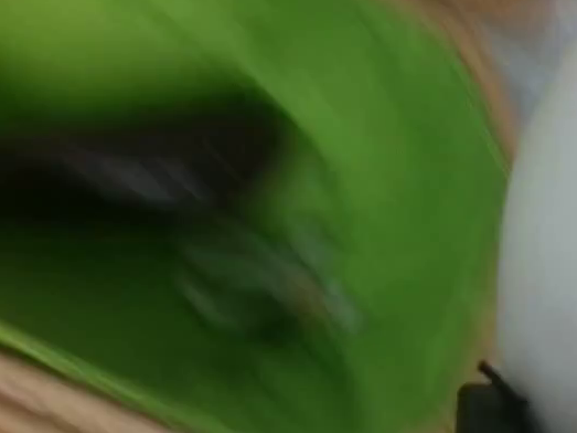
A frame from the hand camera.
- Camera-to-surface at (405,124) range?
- about 13.3 in
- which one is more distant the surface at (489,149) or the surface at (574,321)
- the surface at (489,149)
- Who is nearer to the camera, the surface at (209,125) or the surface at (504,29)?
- the surface at (209,125)
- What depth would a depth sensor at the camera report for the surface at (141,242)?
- about 14.1 in
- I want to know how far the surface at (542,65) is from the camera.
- about 18.3 in
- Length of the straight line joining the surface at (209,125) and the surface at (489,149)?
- about 3.9 in
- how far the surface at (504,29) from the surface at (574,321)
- about 14.7 in
